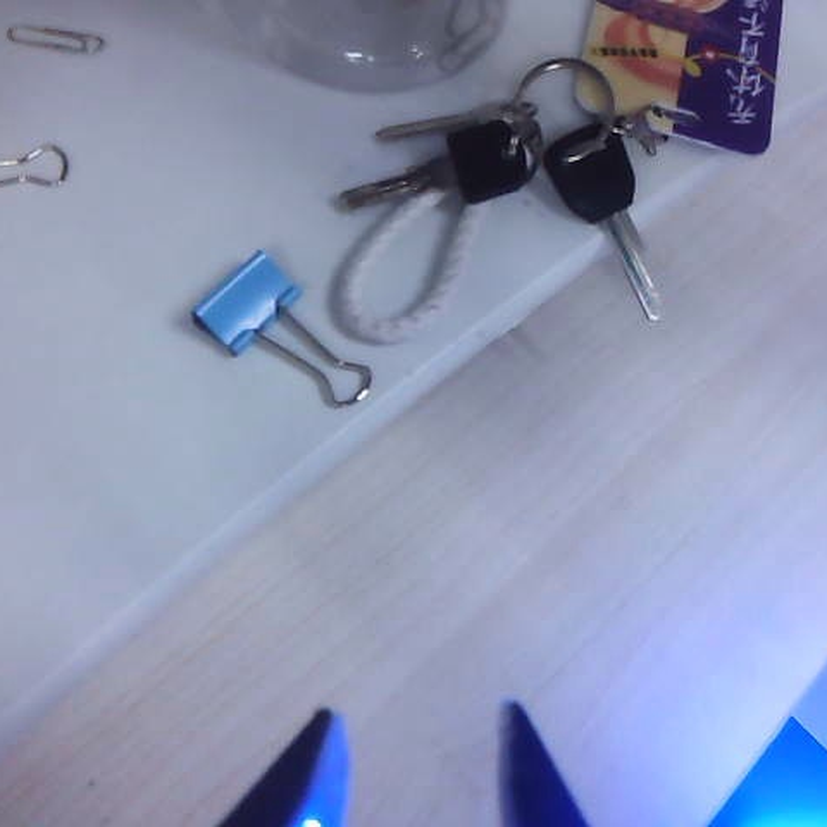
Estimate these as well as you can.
From the viewpoint of the camera, is the paper clip @ <69, 42> to the right or left of the blue binder clip @ <257, 297>?
A. left
B. right
A. left
Image-space vertical direction of the paper clip @ <69, 42> relative to the blue binder clip @ <257, 297>: up or down?
A. down
B. up
B. up
Does moving the gripper forward 8.1 cm result in the fingertips stopping short of the paper clip @ <69, 42>?
A. Yes
B. No
A. Yes
